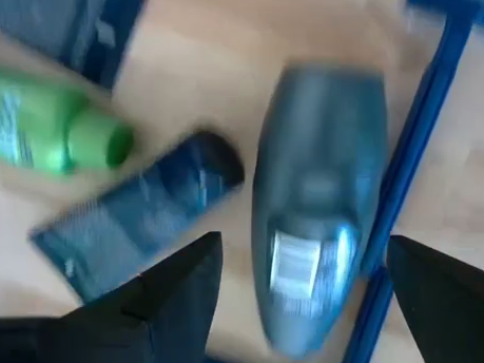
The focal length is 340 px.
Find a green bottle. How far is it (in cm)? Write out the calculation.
Location: (20, 116)
Endpoints: (16, 165), (39, 78)
Span in pixels = √((39 − 16)² + (165 − 78)²) = 90 px
Physical span ≈ 3.4 cm
Depth = focal length × physical span ÷ span in pixels = 340 × 3.4 ÷ 90 = 12.8 cm
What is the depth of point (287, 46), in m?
0.14
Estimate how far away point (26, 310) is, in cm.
16.2
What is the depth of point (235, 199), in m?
0.15
